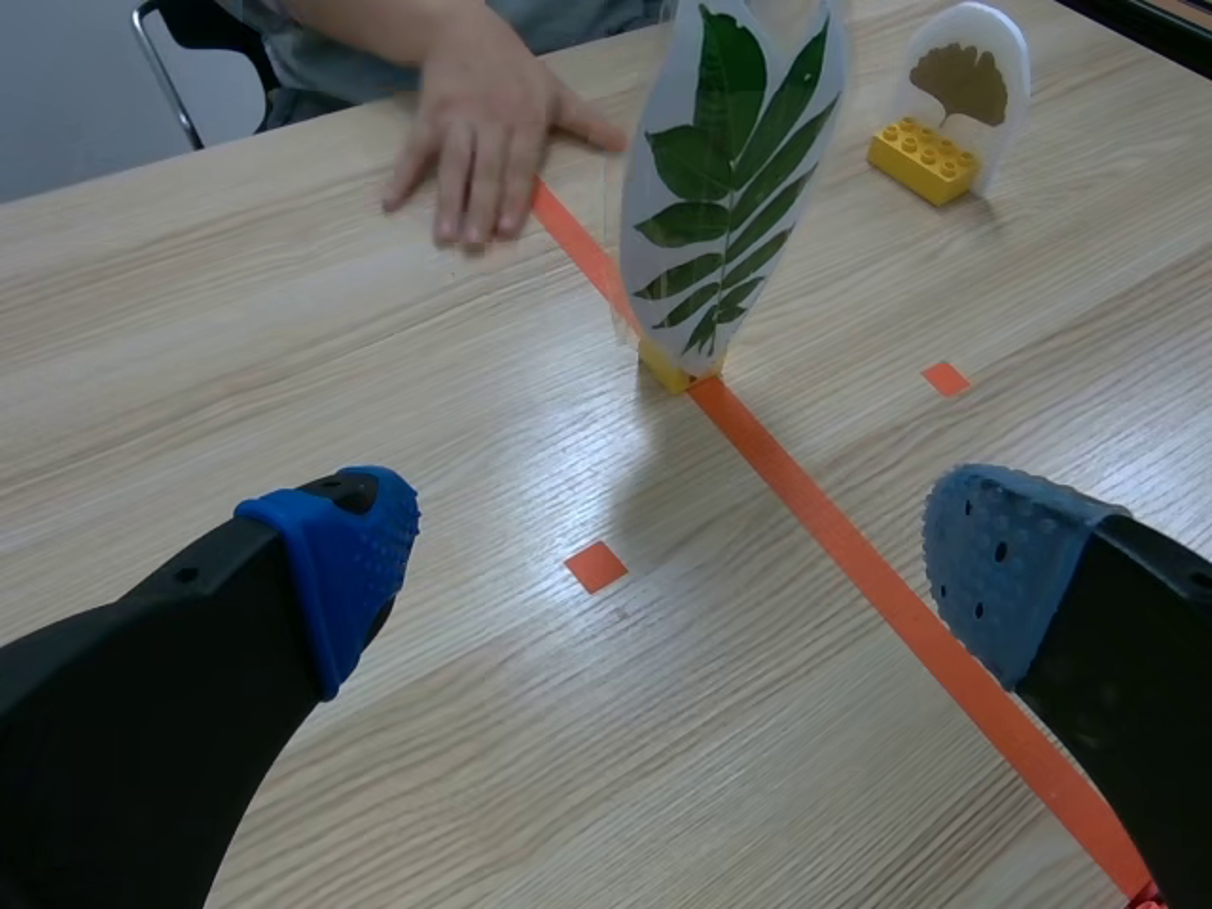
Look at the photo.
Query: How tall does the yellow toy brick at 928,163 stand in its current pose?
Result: 2 centimeters.
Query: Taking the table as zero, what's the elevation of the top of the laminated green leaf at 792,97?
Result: 18 centimeters.
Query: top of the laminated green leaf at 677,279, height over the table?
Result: 10 centimeters.
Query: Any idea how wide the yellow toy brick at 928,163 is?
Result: 4 centimeters.
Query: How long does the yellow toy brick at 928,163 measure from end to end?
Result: 7 centimeters.
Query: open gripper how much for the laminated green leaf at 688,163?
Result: 2 centimeters.
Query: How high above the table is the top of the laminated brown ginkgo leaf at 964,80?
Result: 8 centimeters.
